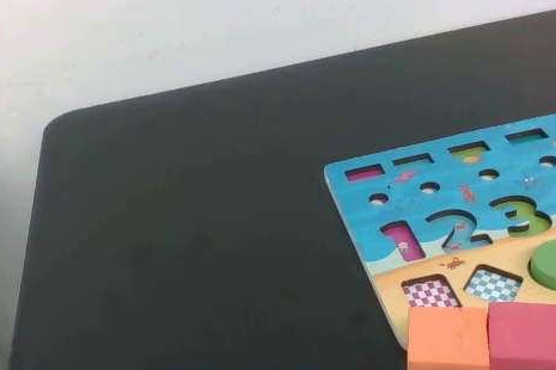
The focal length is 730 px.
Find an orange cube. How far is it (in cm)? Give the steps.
Pixel: (446, 337)
Opposite edges: (408, 359), (488, 359)
Size in the image = 488 - 408 = 80 px
True size: about 3.3 cm
Depth = focal length * true size / size in the image = 730 * 3.3 / 80 = 30.1 cm
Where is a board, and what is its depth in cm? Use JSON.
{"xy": [446, 215], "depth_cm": 43.3}
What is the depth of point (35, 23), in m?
0.620
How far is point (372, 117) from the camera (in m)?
0.539
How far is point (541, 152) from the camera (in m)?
0.465
